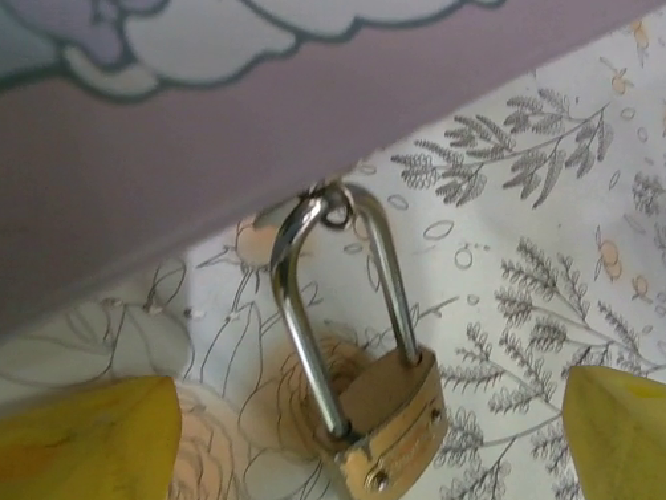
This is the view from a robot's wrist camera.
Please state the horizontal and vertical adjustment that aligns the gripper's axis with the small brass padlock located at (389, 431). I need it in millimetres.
Right: 4mm / down: 12mm.
